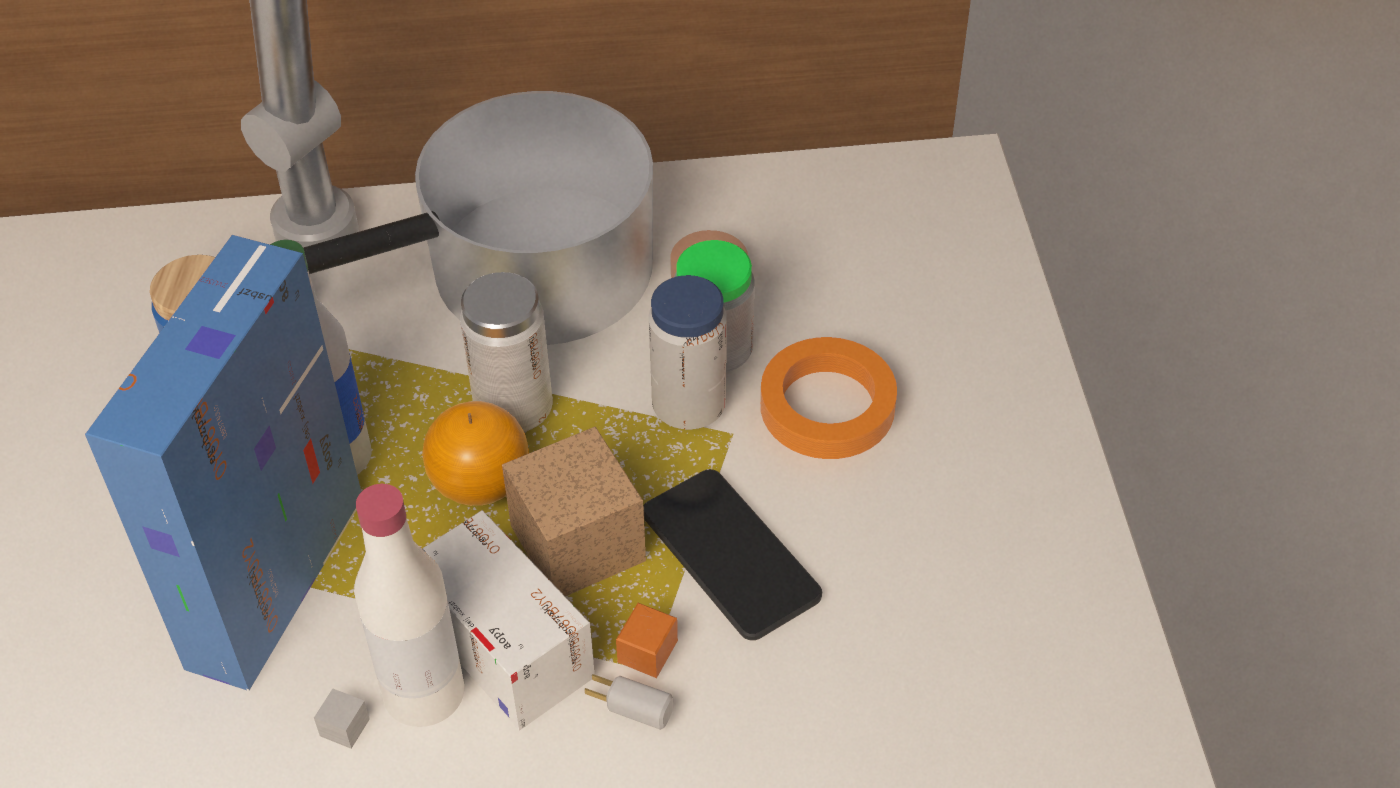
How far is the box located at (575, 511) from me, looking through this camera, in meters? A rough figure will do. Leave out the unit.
1.3
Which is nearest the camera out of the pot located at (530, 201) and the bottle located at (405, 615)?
bottle
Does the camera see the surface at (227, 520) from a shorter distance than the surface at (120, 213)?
Yes
